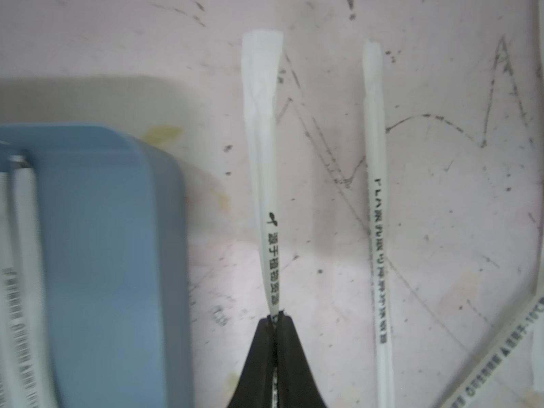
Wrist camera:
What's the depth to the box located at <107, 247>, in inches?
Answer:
5.6 in
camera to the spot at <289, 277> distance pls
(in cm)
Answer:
14.0 cm
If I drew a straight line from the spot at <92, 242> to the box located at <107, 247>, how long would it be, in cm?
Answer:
1.0 cm
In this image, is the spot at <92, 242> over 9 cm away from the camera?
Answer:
Yep
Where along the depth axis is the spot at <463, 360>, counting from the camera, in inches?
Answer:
5.4 in
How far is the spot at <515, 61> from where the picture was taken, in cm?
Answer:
11.5 cm
